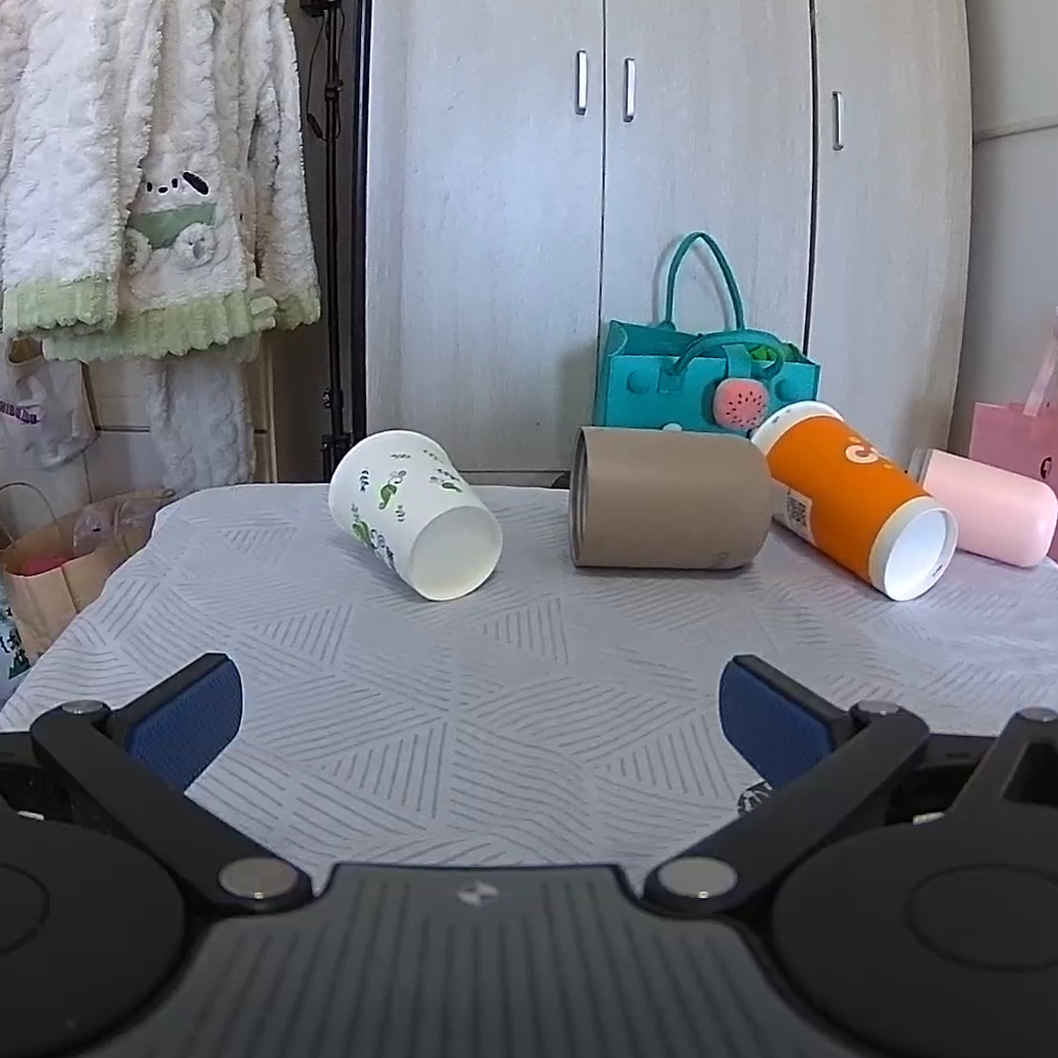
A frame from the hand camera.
approx. length of the white leaf-print cup seen at (416, 512)	10.0 cm
the white leaf-print cup seen at (416, 512) z-depth	35.1 cm
the grey patterned cloth seen at (514, 672)/the pink cup seen at (990, 507) farther from lens	The pink cup
the white leaf-print cup seen at (416, 512) grasp width	5.9 cm
proximity winner the teal bag seen at (704, 369) vs the tan cup seen at (668, 507)	The tan cup
lens-to-orange cup seen at (852, 502) distance	38.4 cm
the grey patterned cloth seen at (514, 672) → the teal bag seen at (704, 369) length	69.7 cm
